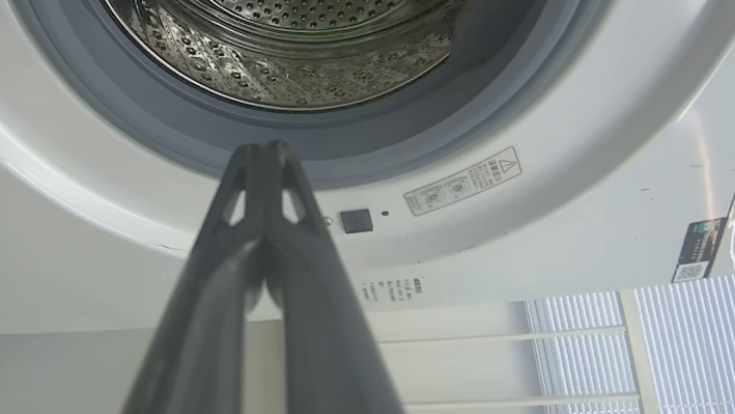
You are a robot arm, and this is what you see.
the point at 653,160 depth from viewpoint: 34.6 cm.
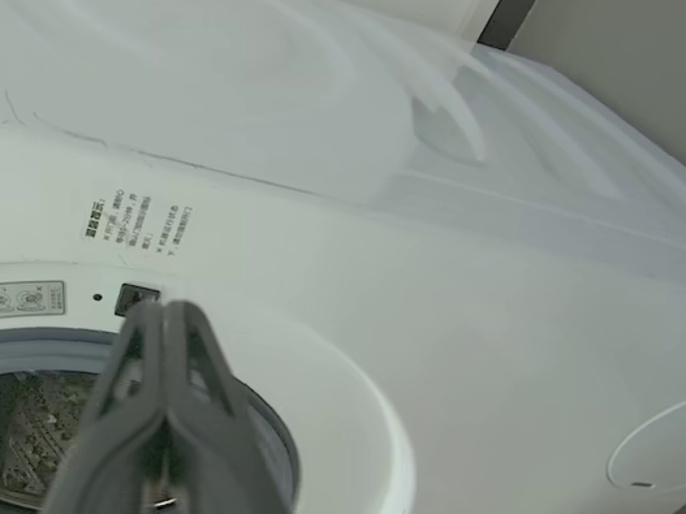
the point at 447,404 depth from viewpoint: 41.9 cm.
